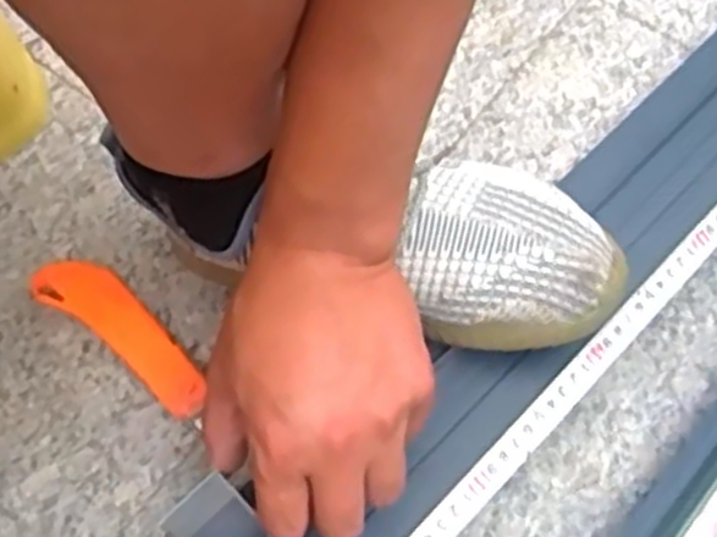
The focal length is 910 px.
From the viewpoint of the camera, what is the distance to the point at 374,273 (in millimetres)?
415

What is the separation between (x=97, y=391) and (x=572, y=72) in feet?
1.308

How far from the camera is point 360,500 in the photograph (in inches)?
16.37

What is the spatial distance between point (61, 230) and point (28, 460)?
0.155 metres

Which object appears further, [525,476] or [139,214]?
[139,214]

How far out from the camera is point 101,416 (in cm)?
56.0

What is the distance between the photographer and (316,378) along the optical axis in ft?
1.307

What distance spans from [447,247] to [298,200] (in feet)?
0.377

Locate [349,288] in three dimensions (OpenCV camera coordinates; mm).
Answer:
(-4, 9, 411)

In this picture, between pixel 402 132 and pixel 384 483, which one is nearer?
pixel 402 132

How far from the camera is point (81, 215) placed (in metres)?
0.614

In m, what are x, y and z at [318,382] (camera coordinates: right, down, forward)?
(-0.018, 0.050, 0.398)

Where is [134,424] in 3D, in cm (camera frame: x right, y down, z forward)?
(-13.7, 9.6, 55.8)

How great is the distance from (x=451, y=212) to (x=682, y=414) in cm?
20.6

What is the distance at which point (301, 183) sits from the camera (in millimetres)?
384

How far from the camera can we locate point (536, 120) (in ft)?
2.105

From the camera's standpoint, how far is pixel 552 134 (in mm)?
637

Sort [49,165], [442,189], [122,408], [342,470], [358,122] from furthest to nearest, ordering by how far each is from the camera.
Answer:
[49,165]
[122,408]
[442,189]
[342,470]
[358,122]

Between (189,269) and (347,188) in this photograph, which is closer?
(347,188)

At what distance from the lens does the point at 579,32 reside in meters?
0.674

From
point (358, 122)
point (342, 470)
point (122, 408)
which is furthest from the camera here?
point (122, 408)

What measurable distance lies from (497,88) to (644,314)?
213 mm

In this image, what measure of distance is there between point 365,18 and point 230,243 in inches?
7.10
